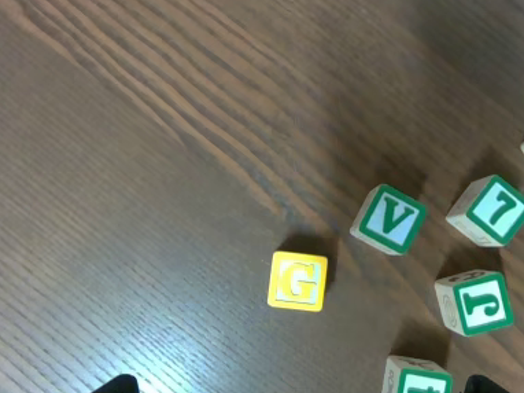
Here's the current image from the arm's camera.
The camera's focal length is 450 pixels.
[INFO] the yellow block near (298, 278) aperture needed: 2.9 cm.
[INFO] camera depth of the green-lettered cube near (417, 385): 24.6 cm.
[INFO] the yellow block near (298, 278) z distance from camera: 24.4 cm.
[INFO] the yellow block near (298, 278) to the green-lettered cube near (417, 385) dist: 8.9 cm.
